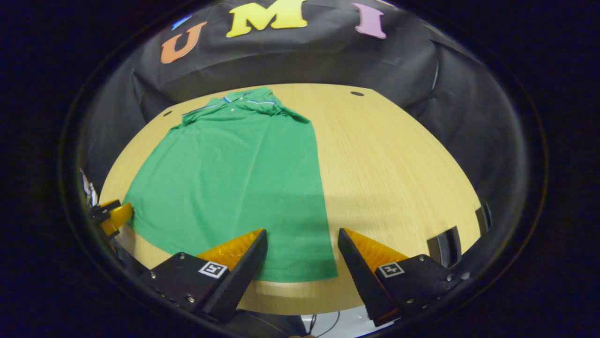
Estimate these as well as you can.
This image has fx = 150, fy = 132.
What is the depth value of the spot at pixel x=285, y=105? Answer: 377 mm
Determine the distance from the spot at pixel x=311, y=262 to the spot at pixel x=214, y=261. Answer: 95 mm
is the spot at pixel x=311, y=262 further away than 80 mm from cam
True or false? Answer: true
